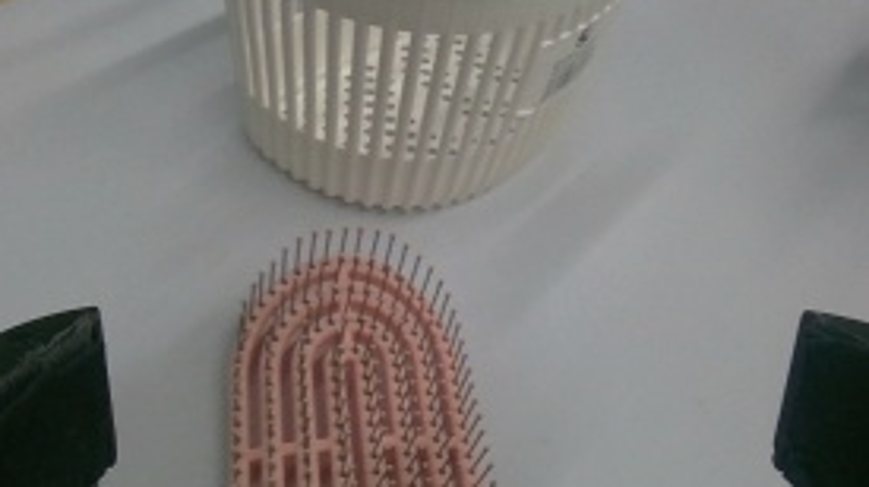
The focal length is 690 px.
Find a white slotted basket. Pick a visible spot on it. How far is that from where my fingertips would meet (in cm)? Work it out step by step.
Where the fingertips would meet: pixel (441, 333), depth ≈ 11.4 cm
White slotted basket: pixel (418, 14), depth ≈ 18.6 cm
Ahead = object depth - fingertip depth = 18.6 - 11.4 = 7.2 cm
Right of the fingertips ≈ 0.0 cm
Down from the fingertips ≈ -8.2 cm
Straight-line distance = sqrt(ahead^2 + right^2 + down^2) = sqrt(7.2^2 + 0.0^2 + (-8.2)^2) = 10.9 cm
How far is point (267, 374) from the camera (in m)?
0.210
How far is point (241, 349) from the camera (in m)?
0.215
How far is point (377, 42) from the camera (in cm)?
20.3
